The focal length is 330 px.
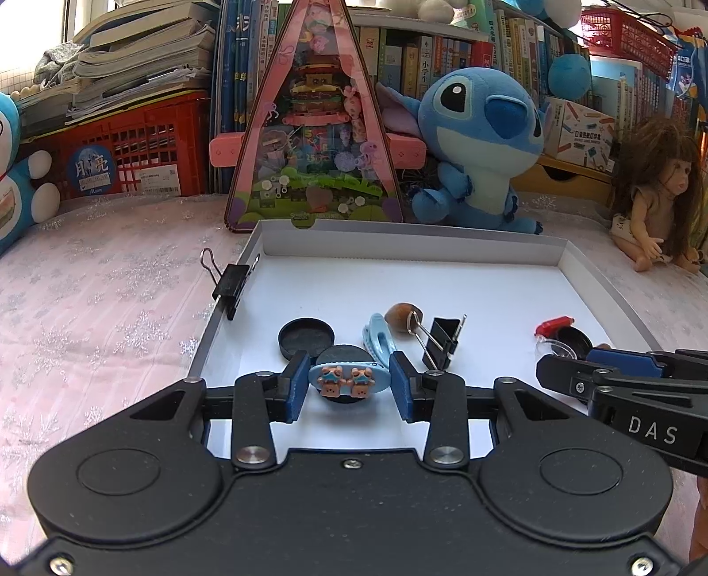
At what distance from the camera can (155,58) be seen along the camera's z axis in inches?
10.68

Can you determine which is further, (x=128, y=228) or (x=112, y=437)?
(x=128, y=228)

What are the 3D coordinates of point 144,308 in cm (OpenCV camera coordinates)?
(-15.4, 2.2, 21.0)

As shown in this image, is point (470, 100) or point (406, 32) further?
point (406, 32)

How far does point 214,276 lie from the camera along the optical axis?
0.245m

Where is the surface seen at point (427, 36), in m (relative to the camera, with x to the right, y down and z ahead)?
(0.100, -0.321, 0.343)

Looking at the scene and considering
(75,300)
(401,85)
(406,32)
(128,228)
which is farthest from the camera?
(401,85)

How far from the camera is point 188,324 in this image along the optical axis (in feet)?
0.665

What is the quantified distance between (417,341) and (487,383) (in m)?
0.053

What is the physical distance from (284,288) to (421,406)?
0.543ft

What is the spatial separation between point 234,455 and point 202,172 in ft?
1.299

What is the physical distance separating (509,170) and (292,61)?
24.0 centimetres

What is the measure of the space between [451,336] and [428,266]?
11.9 cm

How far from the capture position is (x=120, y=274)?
0.241 metres

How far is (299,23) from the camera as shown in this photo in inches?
8.53

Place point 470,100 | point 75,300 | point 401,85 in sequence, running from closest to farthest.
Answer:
1. point 75,300
2. point 470,100
3. point 401,85

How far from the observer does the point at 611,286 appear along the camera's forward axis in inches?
8.72

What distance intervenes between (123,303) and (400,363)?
0.702 feet

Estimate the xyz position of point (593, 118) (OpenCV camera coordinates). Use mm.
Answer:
(373, -248, 363)

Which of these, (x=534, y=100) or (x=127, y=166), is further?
(x=534, y=100)

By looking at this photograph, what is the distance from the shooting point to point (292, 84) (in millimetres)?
259

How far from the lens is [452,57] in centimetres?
35.7

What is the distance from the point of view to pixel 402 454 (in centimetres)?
6.1
